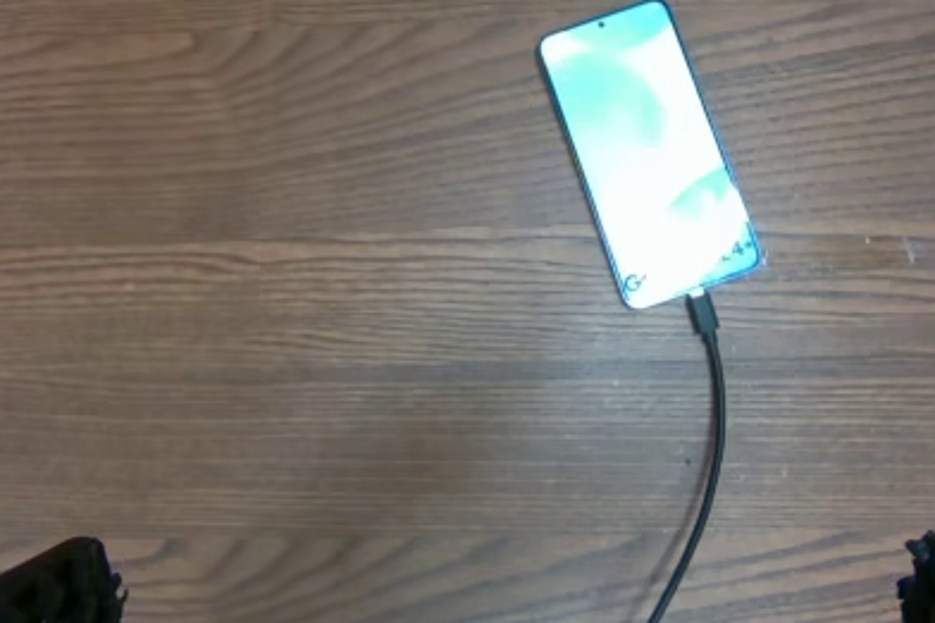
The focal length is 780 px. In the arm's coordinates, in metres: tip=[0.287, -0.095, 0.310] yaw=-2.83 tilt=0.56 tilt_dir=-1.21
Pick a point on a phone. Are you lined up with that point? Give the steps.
Phone: pixel (657, 170)
Where the gripper would land: (507, 440)
Error right in the picture ~ 0.078 m
Error up in the picture ~ 0.143 m
Picture right, in the arm's axes = (cos(yaw), sin(yaw)) = (cos(-2.83), sin(-2.83)) = (-0.952, -0.307)
Picture up, in the arm's axes = (-sin(yaw), cos(yaw)) = (0.307, -0.952)
Move = error right * picture right + error up * picture up = 0.078 * (-0.952, -0.307) + 0.143 * (0.307, -0.952) = (-0.030, -0.160) m
Goal = tip + move = (0.287, -0.095) + (-0.030, -0.160) = (0.257, -0.255) m
Length of the move = sqrt((-0.030)**2 + (-0.160)**2) = 0.163 m
Lined up (within 0.02 m)? 0.163 >= 0.02, so no
